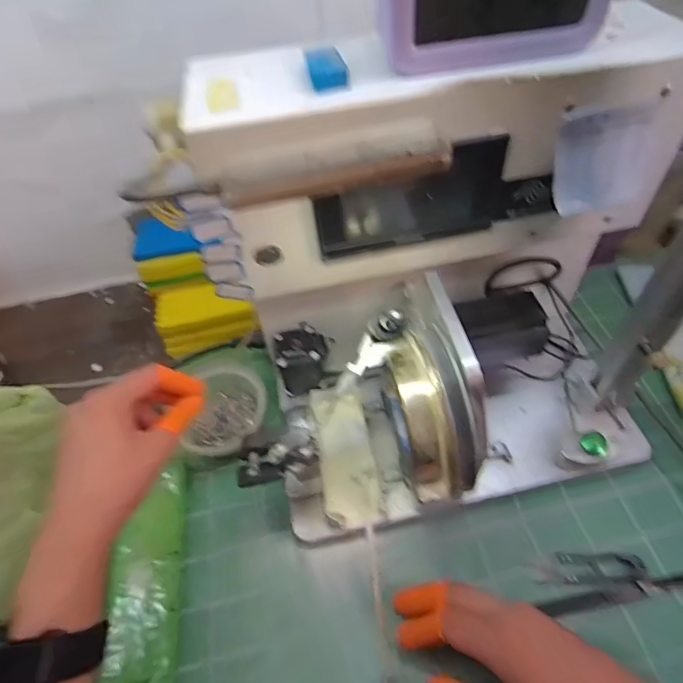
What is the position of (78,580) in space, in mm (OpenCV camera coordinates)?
(-159, 141, 308)

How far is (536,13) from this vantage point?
9.82 inches

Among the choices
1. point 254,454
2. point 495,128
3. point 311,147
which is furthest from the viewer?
point 254,454

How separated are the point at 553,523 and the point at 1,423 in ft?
1.661

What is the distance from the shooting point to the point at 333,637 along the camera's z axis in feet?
1.359

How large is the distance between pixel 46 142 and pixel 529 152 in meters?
0.504

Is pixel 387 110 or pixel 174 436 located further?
pixel 174 436

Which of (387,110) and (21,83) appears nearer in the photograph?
(387,110)

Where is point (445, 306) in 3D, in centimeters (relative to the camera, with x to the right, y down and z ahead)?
(7.6, -2.8, 33.2)

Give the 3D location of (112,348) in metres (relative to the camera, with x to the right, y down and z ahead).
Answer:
(-0.292, 0.003, 0.603)

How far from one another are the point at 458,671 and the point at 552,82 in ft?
1.400

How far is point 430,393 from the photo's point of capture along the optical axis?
1.007 ft

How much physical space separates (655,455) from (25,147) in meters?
0.725

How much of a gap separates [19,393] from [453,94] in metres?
0.484

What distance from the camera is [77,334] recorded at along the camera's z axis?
2.042ft

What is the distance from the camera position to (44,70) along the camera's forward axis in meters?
0.456

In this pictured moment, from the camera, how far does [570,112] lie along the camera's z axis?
28.3 cm

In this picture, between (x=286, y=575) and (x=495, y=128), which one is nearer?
(x=495, y=128)

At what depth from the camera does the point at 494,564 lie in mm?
431

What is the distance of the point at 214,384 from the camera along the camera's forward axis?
0.532 meters

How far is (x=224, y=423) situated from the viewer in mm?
503

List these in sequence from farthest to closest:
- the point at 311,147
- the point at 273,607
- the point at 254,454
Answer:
the point at 273,607 > the point at 254,454 > the point at 311,147

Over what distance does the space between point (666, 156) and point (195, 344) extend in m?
0.513
